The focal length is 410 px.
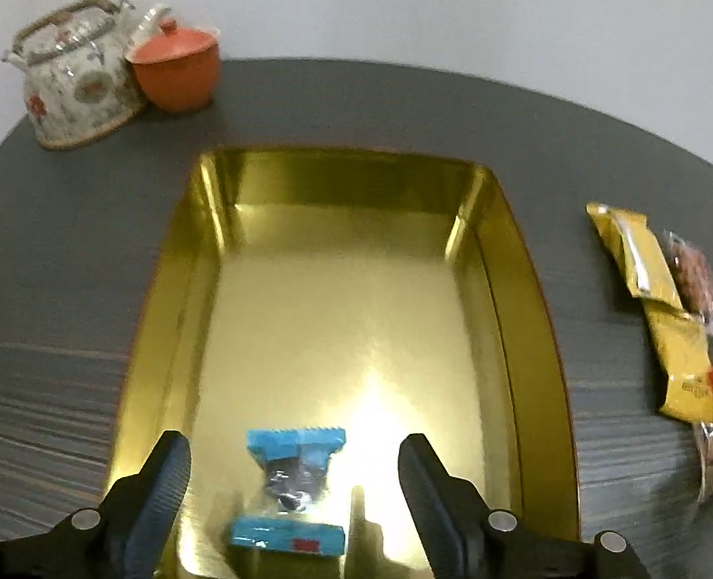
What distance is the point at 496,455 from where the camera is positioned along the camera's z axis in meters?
0.18

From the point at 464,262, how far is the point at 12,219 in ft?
1.16

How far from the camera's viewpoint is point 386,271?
0.24 meters

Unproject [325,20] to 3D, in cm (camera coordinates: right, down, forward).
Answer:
(-2.1, -30.7, 39.0)

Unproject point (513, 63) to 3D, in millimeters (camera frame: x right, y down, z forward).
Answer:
(205, -281, 426)

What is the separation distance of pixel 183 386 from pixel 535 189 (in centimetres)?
30.3

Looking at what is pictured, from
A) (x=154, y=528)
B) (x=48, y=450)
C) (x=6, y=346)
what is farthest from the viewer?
(x=6, y=346)

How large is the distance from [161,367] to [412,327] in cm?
13.1

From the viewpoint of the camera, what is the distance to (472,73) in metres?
0.44

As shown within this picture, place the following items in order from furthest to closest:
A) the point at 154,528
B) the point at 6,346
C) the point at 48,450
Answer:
the point at 6,346
the point at 48,450
the point at 154,528

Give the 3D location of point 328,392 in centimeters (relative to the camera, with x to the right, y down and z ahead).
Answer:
(-1.3, 5.0, 19.4)

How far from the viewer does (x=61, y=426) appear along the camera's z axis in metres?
0.16

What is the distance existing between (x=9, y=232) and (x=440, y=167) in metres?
0.33

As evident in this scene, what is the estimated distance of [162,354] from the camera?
0.559 ft

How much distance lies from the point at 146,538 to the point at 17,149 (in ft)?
1.50

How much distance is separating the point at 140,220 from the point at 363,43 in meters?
0.33

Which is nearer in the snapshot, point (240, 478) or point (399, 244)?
point (240, 478)

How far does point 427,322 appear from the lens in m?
0.22

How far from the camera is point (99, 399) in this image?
0.18 m

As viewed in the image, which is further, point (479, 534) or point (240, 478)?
point (240, 478)

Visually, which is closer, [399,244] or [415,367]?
[415,367]

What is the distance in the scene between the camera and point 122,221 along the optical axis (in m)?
0.25

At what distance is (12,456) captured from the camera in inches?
5.79
